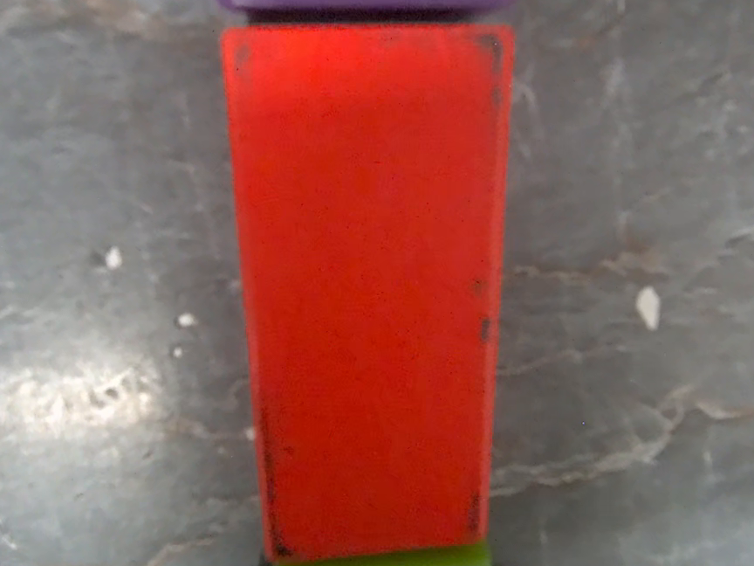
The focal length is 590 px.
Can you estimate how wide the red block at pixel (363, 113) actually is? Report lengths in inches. 1.1 inches
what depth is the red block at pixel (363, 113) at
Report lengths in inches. 2.3 inches
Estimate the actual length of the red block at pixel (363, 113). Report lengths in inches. 2.3 inches
